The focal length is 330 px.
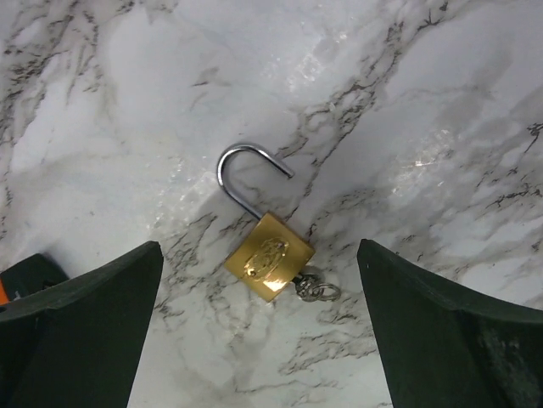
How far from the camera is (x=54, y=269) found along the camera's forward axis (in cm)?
19.0

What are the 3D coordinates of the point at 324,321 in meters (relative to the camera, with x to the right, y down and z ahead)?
(0.028, 0.063, 0.181)

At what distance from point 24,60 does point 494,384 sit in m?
0.225

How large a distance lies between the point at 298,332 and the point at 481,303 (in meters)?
0.123

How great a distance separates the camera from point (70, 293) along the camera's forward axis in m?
0.090

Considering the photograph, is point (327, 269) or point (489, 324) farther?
point (327, 269)

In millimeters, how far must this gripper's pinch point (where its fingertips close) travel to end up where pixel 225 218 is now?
34

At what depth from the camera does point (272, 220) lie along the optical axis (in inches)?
6.40

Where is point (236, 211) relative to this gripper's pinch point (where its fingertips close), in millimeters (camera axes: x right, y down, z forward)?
(-13, -17, 23)

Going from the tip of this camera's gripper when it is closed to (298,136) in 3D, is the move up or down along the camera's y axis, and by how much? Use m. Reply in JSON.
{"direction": "up", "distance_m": 0.053}

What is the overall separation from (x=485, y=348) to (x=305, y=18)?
0.141m

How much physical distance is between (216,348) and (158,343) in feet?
0.119

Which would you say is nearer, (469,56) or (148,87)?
(469,56)

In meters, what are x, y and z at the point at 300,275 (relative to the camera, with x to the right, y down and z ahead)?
(0.014, 0.037, 0.175)

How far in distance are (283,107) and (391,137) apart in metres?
0.052

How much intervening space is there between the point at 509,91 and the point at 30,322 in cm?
18.6

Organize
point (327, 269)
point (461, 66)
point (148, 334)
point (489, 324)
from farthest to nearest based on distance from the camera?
point (148, 334), point (327, 269), point (461, 66), point (489, 324)

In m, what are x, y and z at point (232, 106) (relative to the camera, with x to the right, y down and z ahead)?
(-0.020, -0.047, 0.159)

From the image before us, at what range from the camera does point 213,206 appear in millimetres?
173

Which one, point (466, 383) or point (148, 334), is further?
point (148, 334)

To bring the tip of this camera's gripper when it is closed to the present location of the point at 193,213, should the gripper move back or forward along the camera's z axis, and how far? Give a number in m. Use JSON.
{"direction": "forward", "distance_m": 0.026}

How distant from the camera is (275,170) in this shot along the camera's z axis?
16.4 cm

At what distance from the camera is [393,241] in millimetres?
166

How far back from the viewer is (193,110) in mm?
162

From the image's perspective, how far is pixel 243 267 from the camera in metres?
0.167

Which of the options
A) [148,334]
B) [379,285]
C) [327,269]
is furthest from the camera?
[148,334]

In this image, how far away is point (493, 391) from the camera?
0.208 feet
